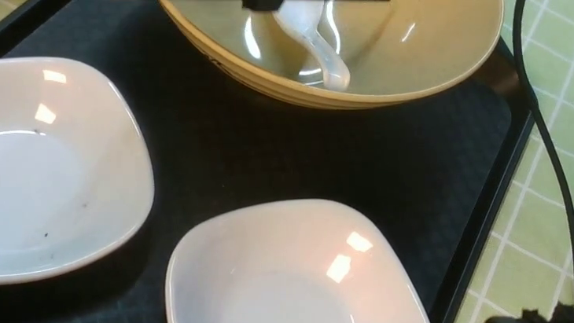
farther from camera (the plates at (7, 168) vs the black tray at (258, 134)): The black tray.
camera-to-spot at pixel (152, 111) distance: 41.2 cm.
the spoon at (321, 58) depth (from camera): 38.8 cm.
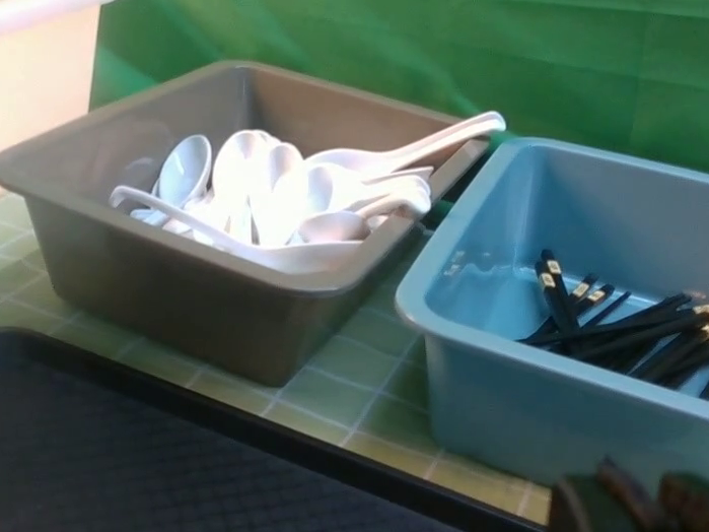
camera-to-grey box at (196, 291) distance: 47.2 cm.
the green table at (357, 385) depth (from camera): 52.0 cm.
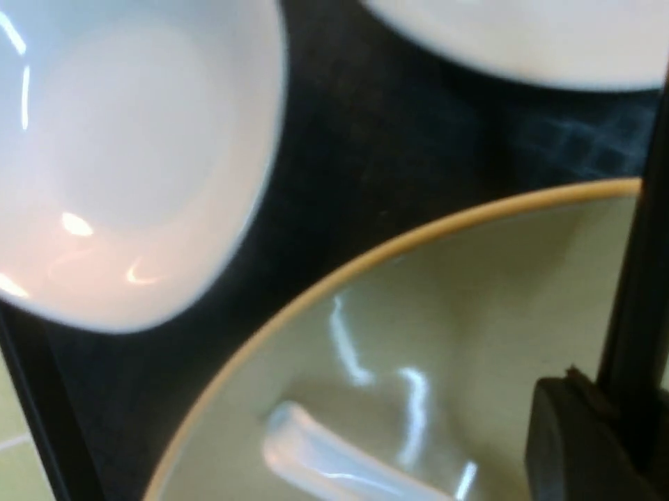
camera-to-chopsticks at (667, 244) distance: 8.7 cm.
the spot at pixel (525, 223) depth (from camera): 13.0 cm.
